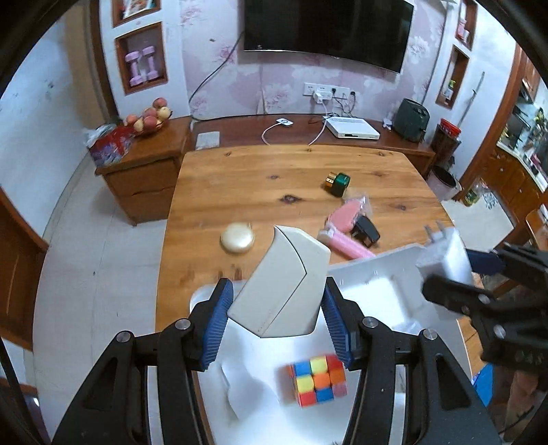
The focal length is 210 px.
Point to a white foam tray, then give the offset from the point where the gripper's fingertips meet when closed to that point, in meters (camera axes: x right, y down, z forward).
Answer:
(387, 274), offset (0.184, 0.039, 0.172)

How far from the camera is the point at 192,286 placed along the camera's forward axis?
28.9cm

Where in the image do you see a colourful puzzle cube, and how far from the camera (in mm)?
[319, 380], 178 mm

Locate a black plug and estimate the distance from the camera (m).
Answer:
[366, 233], 0.335 m

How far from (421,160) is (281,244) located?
1709 millimetres

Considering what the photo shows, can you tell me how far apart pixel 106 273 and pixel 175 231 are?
3.387 feet

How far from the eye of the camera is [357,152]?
1.736 ft

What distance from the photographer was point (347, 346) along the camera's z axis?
6.8 cm

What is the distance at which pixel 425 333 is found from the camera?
6.1cm

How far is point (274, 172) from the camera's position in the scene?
17.66 inches

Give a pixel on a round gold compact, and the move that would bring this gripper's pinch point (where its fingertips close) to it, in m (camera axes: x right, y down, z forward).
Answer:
(237,238), offset (-0.058, -0.020, 0.194)

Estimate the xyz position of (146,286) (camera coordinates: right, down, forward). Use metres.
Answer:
(-0.664, 0.299, 0.917)

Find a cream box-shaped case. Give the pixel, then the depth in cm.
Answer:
(281, 288), 10.2 cm

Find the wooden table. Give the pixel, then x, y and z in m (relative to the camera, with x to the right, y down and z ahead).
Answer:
(274, 171), at (-0.001, -0.126, 0.450)

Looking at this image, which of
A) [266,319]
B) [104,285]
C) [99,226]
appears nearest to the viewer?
[266,319]

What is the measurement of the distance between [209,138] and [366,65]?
115.6cm

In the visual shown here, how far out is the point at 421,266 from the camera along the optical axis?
0.113 m

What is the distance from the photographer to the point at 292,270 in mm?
104

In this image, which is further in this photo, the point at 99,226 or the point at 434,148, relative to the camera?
the point at 434,148

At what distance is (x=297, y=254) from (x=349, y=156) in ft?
1.619

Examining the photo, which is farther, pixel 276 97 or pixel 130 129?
pixel 276 97

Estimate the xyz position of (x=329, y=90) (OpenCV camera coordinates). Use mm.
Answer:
(363, -927, 1151)

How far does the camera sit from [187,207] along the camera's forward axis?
377mm
